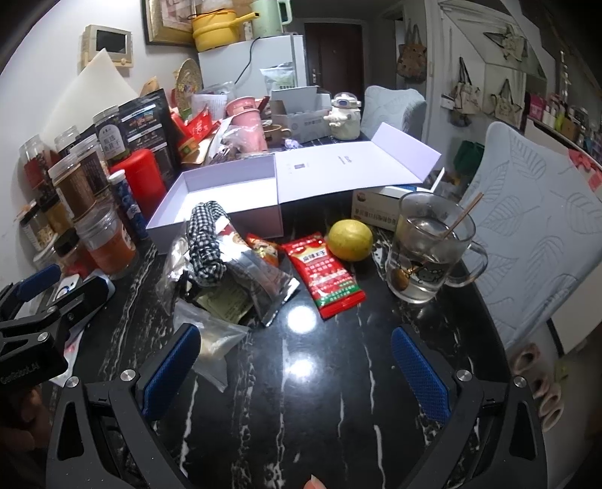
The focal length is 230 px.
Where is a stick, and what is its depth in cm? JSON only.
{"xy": [462, 215], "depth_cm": 19.6}
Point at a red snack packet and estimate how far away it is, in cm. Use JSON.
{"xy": [324, 271], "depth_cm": 28.9}
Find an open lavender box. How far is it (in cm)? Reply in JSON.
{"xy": [222, 196], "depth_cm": 46.9}
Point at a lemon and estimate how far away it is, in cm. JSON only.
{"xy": [350, 241], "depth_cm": 27.6}
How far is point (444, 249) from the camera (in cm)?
18.0
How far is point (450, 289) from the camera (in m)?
0.26
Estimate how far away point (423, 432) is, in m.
0.15
